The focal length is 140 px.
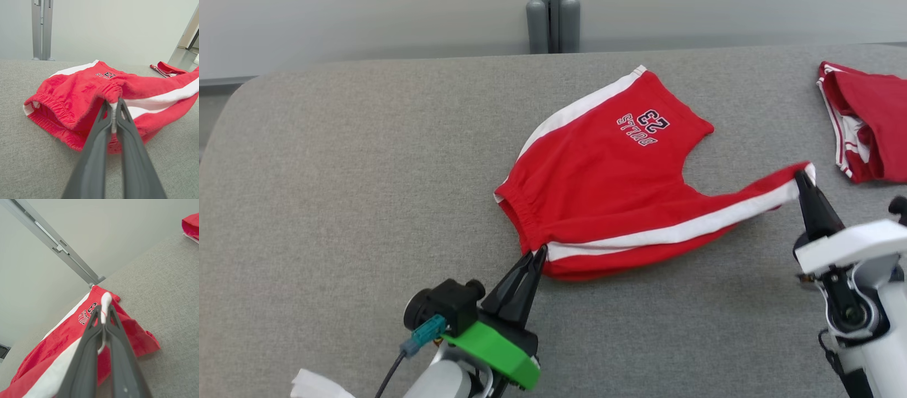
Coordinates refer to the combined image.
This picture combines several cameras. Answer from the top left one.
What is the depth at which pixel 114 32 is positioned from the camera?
2.404 feet

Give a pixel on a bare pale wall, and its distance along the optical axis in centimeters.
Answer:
[112, 27], 71.1 centimeters

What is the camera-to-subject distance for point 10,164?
0.512ft

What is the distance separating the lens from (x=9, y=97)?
0.231 m

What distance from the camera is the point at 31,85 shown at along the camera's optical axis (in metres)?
0.270

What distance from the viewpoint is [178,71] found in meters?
0.464

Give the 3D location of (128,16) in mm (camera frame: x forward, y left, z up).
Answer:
(707, -157, 453)

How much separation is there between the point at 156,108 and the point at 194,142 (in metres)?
0.183

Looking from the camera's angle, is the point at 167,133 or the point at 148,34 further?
the point at 148,34

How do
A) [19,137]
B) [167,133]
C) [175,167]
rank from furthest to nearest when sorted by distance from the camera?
[167,133], [175,167], [19,137]

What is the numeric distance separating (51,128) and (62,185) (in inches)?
2.83

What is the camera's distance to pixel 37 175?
0.154 metres

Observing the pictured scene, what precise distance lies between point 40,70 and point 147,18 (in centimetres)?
73.5

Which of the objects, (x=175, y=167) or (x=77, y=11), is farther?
(x=77, y=11)

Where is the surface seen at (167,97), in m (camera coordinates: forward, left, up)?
(0.152, -0.080, 0.003)

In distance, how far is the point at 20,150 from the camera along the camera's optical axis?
17.0 centimetres

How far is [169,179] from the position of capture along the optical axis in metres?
0.188

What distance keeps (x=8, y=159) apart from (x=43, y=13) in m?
0.600
